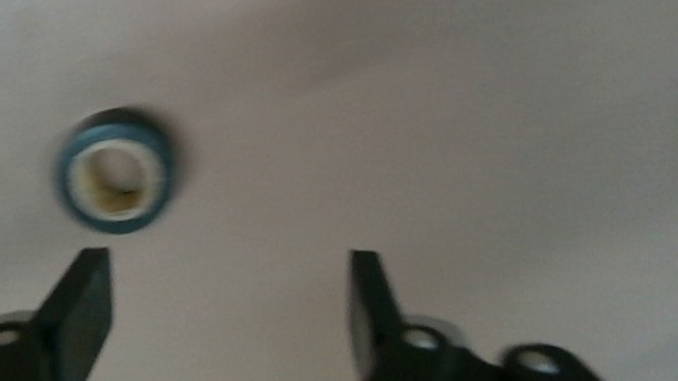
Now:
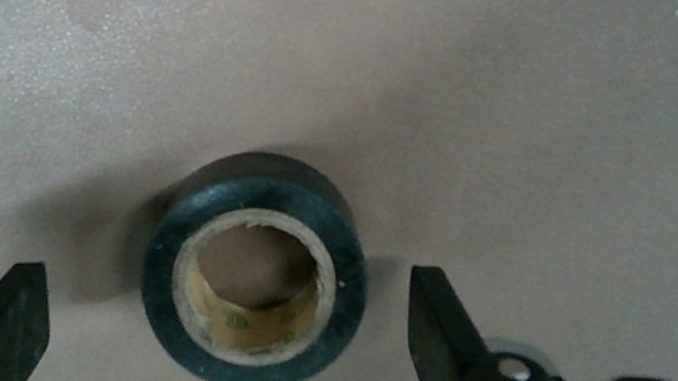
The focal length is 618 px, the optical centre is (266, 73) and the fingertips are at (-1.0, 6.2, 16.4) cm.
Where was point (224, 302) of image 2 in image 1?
[99, 187]
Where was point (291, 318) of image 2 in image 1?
[136, 197]
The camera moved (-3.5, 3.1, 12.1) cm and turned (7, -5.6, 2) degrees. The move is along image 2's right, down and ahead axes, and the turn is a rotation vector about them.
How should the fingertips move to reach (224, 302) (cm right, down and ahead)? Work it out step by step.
In image 1: (99, 187)
Lens distortion: small
Without the rotation = (99, 187) rotated by (-7, 5.6, -2) degrees = (164, 269)
Parallax in x = 164 − 224 = -60 px
Pixels from centre = 164 − 266 = -102 px
Depth = (focal length × move right − pixels from centre × move ahead) ÷ parallax = (618 × (-3.5) − (-102) × 12.1) ÷ (-60) = (-2163 − (-1234.2)) ÷ (-60) = -928.8 ÷ (-60) = 15.5 cm
Right of the camera = (x − centre x) × depth ÷ focal length = (224 − 266) × 15.5 ÷ 618 = -1.1 cm
Down from the camera = (y − centre y) × depth ÷ focal length = (302 − 73) × 15.5 ÷ 618 = 5.7 cm
From the fingertips = (right, down, depth) − fingertips = (-1.1, 5.7, 15.5) − (-1.0, 6.2, 16.4) = (-0.1, -0.5, -0.9) cm
Would the fingertips close on that exact spot? yes
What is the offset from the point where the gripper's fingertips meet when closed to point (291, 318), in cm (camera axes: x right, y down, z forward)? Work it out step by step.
In image 1: (136, 197)
Lens distortion: small
Without the rotation = (136, 197) rotated by (-7, 5.6, -2) degrees = (201, 279)
Parallax in x = 201 − 291 = -90 px
Pixels from centre = 201 − 266 = -65 px
Depth = (focal length × move right − pixels from centre × move ahead) ÷ parallax = (618 × (-3.5) − (-65) × 12.1) ÷ (-90) = (-2163 − (-786.5)) ÷ (-90) = -1376.5 ÷ (-90) = 15.3 cm
Right of the camera = (x − centre x) × depth ÷ focal length = (291 − 266) × 15.3 ÷ 618 = 0.6 cm
Down from the camera = (y − centre y) × depth ÷ focal length = (318 − 73) × 15.3 ÷ 618 = 6.1 cm
From the fingertips = (right, down, depth) − fingertips = (0.6, 6.1, 15.3) − (-1.0, 6.2, 16.4) = (1.6, -0.1, -1.1) cm
Would the fingertips close on that exact spot? yes
